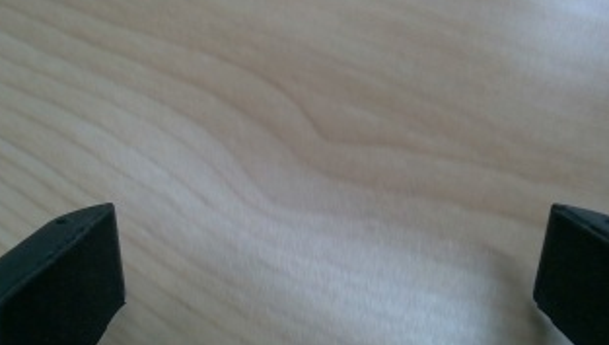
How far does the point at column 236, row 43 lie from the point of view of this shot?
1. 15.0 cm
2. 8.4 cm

1. 15.0 cm

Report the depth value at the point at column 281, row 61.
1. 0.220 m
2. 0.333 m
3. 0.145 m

3. 0.145 m

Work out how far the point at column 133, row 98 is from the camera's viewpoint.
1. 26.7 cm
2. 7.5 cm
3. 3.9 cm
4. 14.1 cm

4. 14.1 cm

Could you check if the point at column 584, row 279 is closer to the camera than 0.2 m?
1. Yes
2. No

1. Yes

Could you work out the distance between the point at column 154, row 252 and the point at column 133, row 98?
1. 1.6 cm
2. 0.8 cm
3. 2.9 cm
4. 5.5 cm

4. 5.5 cm

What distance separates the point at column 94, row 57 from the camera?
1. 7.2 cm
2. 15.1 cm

2. 15.1 cm

